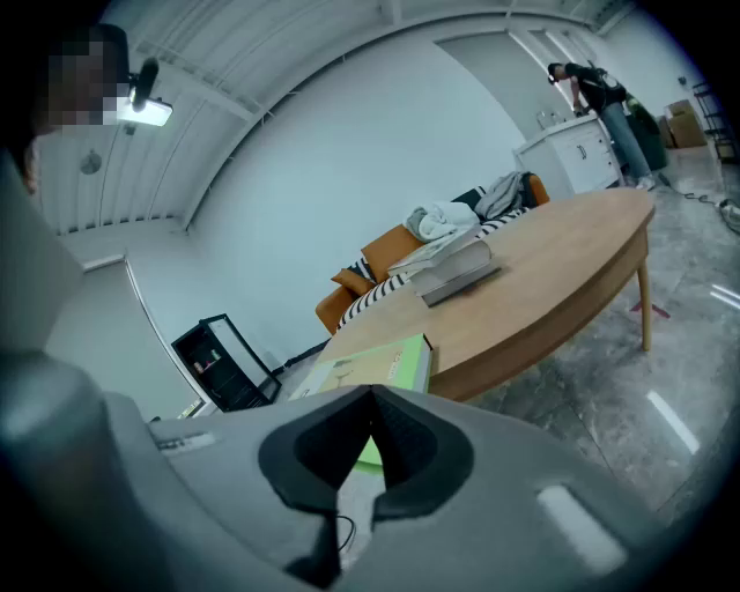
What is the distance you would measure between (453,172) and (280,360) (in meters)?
3.096

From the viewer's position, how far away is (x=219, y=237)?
1849mm

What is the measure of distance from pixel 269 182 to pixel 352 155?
3.135ft

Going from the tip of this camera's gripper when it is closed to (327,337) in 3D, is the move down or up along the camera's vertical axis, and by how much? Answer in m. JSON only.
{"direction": "down", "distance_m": 0.431}

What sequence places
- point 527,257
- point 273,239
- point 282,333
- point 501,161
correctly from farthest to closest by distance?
point 282,333
point 273,239
point 501,161
point 527,257

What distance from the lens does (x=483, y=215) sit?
1125mm

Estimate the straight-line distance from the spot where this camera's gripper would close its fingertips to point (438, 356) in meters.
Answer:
0.143

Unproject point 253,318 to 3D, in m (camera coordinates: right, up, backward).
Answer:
(-1.656, -0.297, -2.158)

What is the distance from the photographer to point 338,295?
1418mm

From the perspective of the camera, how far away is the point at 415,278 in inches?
12.82

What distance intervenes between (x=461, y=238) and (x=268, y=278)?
215.6cm

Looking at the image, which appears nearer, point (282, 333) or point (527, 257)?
point (527, 257)

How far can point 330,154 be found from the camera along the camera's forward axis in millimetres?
1391

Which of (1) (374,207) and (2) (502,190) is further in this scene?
(1) (374,207)

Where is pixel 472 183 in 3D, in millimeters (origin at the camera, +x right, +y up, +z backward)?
(892, 1023, -1281)

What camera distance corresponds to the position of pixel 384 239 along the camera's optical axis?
140.2 cm

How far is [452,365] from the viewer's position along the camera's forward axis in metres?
0.184

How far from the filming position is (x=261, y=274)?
6.299ft

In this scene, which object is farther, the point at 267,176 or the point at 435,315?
the point at 267,176

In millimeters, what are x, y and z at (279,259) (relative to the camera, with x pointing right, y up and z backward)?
(-1058, 427, -1822)

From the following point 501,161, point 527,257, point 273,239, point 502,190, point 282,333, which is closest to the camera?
point 527,257

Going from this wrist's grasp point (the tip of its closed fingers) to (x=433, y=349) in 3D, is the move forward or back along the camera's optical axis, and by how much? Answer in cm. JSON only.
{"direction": "forward", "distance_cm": 12.5}

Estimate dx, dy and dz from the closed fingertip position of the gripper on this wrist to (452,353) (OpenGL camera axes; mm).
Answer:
(107, -17, -96)

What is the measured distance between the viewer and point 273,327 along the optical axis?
2147 mm

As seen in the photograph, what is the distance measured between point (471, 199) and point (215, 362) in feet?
9.243

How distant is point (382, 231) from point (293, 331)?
63.86 inches

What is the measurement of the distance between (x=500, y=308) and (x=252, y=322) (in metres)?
2.736
